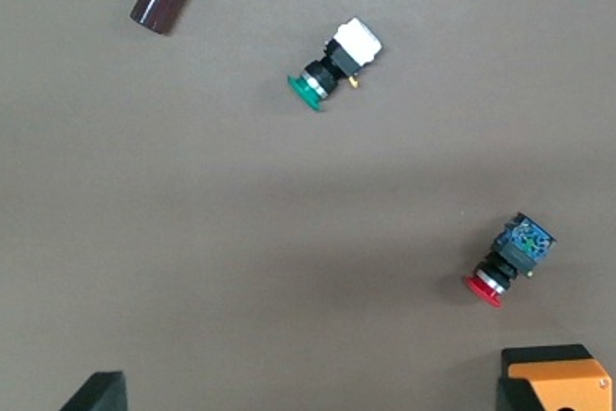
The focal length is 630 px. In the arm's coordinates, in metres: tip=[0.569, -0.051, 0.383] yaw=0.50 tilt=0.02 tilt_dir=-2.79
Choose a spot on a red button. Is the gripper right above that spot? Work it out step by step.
Red button: pixel (503, 263)
Going straight down, the gripper lands at: (350, 180)
Offset right in the picture: about 0.129 m
Offset up in the picture: about -0.070 m
Picture right, in the arm's axes = (cos(yaw), sin(yaw)) = (cos(0.50), sin(0.50)) = (0.878, 0.479)
Picture up, in the arm's axes = (-sin(yaw), cos(yaw)) = (-0.479, 0.878)
Move = offset right * picture right + offset up * picture up = 0.129 * (0.878, 0.479) + (-0.070) * (-0.479, 0.878) = (0.147, 0.000) m
Target = tip + move = (0.569, -0.051) + (0.147, 0.000) = (0.716, -0.051) m
Length of the move = sqrt(0.147^2 + 0.000^2) = 0.147 m
Lined up (within 0.02 m)? 0.147 >= 0.02, so no
